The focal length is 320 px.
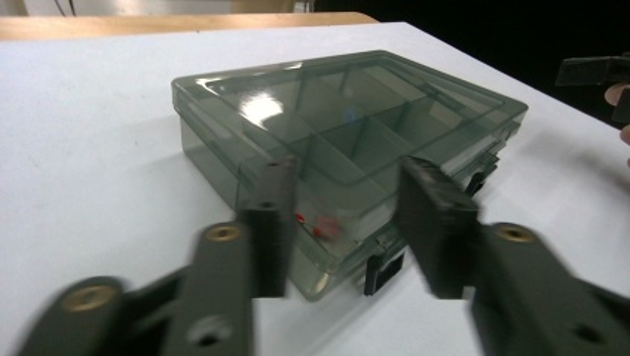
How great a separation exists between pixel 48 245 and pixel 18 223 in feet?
0.06

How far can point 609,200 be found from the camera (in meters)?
0.28

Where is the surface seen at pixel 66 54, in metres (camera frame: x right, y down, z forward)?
(-0.196, -0.098, 0.253)

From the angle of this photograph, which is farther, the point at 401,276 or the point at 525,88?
the point at 525,88

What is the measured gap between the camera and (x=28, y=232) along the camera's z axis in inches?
5.64

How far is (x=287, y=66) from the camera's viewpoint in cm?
22.8

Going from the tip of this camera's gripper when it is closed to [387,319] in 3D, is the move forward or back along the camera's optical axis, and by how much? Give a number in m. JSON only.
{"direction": "forward", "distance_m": 0.040}

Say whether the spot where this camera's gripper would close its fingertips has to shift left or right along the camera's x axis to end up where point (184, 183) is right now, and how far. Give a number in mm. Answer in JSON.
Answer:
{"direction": "left", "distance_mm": 85}

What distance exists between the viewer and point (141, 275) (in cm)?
14.1

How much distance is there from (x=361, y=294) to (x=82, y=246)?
5.18 inches

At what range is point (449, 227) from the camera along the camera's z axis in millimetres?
70

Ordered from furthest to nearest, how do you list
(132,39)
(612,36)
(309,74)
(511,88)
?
(612,36), (511,88), (132,39), (309,74)

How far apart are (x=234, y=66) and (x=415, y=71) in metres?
0.17

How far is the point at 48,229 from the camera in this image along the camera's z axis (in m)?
0.15

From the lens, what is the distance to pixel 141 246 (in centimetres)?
15.0

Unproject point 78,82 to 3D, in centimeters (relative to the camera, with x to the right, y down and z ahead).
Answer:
(-17.0, -6.9, 23.1)

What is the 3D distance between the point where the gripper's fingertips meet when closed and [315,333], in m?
0.07

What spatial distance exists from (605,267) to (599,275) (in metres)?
0.01

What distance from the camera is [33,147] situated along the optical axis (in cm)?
17.9

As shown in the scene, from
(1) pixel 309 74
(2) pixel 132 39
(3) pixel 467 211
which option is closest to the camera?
(3) pixel 467 211

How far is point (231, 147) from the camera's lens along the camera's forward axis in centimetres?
13.5

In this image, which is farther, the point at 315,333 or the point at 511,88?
the point at 511,88

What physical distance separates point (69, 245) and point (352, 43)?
390 millimetres

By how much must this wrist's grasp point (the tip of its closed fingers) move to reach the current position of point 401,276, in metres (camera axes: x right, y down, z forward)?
(0.037, 0.047, 0.059)

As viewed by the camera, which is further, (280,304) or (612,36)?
(612,36)

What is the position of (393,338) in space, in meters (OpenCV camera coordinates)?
(0.036, 0.074, 0.146)

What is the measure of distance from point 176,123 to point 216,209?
8.3cm
